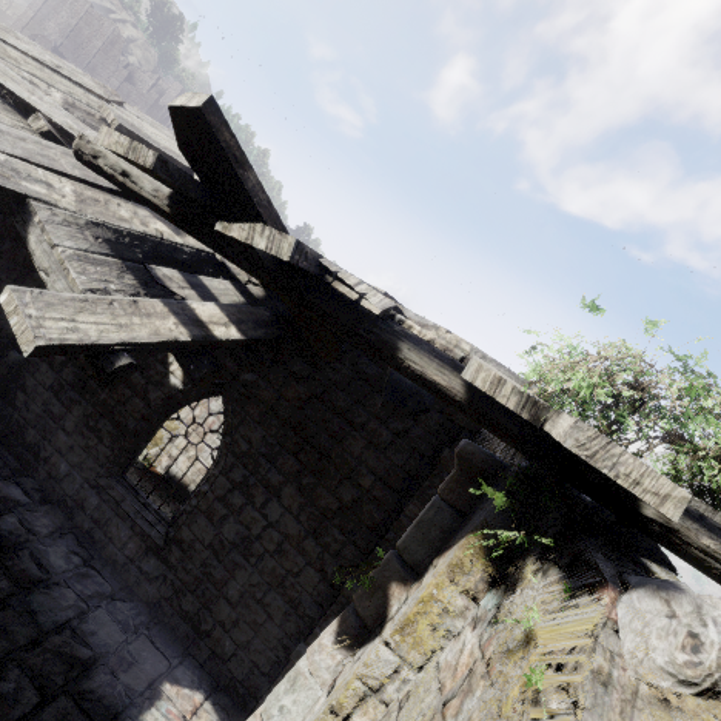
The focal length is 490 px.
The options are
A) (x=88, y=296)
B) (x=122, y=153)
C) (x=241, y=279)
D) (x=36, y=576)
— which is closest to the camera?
(x=122, y=153)

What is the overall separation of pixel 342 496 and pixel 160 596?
4.19m

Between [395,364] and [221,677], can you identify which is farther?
[221,677]

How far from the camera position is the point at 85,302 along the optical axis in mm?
3964

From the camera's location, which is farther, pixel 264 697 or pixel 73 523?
pixel 73 523

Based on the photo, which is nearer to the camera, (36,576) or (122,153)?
(122,153)

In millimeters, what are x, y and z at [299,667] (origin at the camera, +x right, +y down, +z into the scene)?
(-604, 2872, 4939)

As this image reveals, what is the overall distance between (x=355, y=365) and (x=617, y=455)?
728cm

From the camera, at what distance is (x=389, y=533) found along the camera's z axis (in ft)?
30.0

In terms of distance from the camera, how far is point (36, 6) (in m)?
58.3

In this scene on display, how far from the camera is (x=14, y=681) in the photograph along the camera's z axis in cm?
683

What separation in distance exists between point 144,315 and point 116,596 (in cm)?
746

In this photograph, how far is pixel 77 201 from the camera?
4887 millimetres

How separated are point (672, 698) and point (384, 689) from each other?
2.46m

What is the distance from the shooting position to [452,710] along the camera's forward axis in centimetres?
346

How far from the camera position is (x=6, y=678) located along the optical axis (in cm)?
678

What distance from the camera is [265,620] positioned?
9.65m

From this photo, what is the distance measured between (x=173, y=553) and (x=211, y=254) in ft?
20.9

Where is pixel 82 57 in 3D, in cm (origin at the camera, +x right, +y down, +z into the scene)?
(-3786, -4125, 6020)

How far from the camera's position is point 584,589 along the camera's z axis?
9.99 feet

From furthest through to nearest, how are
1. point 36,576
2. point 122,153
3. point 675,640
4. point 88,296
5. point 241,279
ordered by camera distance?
point 36,576 → point 241,279 → point 88,296 → point 122,153 → point 675,640

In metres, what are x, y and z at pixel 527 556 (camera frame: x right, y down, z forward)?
(1.18, 1.39, 3.84)

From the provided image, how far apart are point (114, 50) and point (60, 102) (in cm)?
7369
